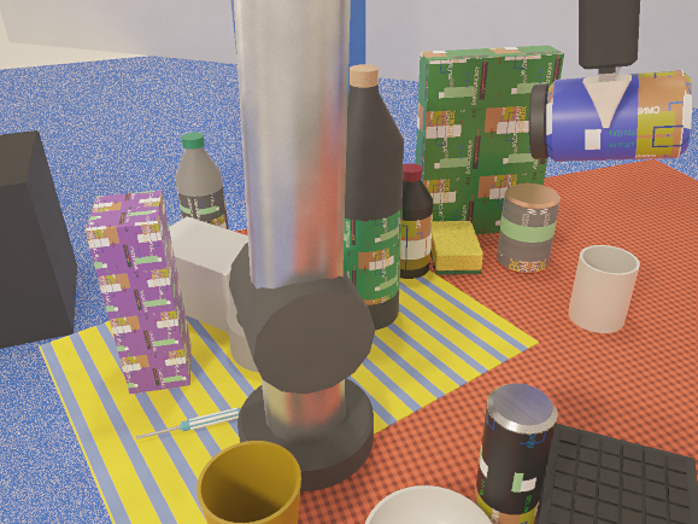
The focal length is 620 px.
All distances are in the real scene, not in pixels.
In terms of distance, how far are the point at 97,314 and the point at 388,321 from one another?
4.672 feet

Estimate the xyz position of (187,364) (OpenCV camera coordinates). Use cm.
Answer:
(-17.9, 11.3, 69.0)

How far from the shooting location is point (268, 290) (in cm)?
49.0

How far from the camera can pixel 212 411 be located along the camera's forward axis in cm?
66.0

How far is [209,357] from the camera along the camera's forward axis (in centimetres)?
73.3

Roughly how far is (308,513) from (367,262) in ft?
0.928

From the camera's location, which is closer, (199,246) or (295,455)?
(295,455)

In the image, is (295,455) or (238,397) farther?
(238,397)

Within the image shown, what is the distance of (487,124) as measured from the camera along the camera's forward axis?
882 millimetres

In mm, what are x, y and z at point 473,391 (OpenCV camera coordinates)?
(136, 142, 681)

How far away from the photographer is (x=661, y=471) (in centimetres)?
56.6

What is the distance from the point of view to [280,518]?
0.439 m

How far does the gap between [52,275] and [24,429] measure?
0.425m

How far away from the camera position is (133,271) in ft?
1.988

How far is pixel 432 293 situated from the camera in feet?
2.748

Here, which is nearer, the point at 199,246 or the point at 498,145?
the point at 199,246

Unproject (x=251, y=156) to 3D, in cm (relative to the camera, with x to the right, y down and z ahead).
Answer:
(-7.0, -7.5, 44.3)

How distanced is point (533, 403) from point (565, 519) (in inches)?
4.91

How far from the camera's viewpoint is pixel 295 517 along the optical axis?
46.6 cm

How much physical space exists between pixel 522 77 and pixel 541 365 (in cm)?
39.7

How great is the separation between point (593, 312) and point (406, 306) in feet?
0.753

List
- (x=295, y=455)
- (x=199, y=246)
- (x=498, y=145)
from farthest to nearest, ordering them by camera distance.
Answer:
(x=498, y=145), (x=199, y=246), (x=295, y=455)

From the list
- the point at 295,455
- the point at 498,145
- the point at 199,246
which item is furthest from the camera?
the point at 498,145
